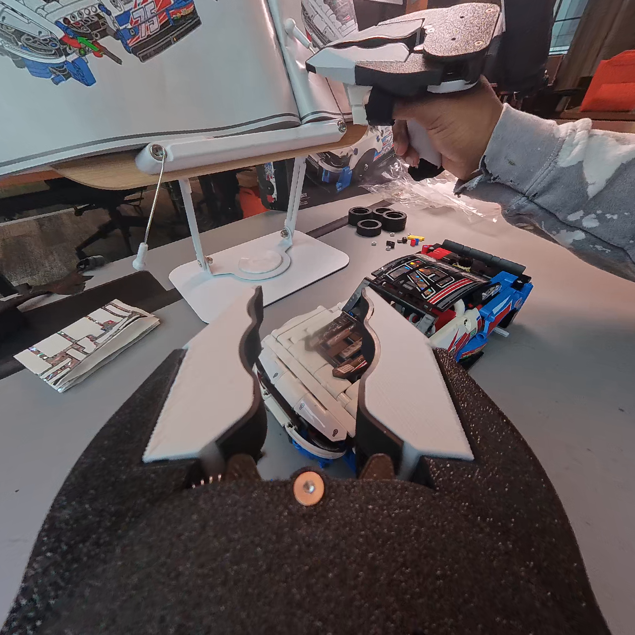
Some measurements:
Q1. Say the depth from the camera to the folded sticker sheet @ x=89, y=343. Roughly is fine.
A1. 27 cm.

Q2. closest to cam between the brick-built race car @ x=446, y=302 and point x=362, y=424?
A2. Point x=362, y=424.

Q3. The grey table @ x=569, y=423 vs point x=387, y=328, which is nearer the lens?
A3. Point x=387, y=328.

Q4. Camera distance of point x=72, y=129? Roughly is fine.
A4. 18 cm.

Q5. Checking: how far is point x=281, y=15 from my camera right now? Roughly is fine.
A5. 24 cm.

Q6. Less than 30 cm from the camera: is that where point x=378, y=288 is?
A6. Yes.

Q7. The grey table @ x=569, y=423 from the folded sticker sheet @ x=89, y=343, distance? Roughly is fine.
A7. 43 cm.

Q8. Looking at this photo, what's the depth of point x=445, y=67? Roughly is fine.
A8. 20 cm.

